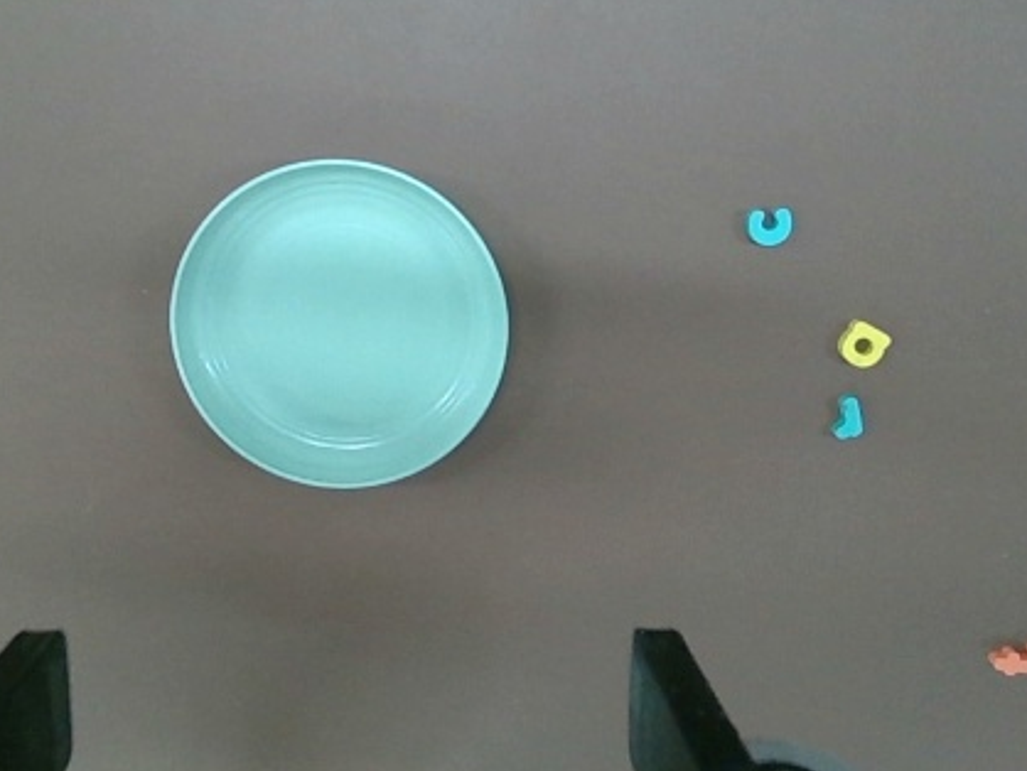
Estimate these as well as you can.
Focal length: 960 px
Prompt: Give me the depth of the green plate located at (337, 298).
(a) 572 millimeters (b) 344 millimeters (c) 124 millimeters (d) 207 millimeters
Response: (a) 572 millimeters

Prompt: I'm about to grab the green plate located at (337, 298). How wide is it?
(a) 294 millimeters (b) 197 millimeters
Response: (b) 197 millimeters

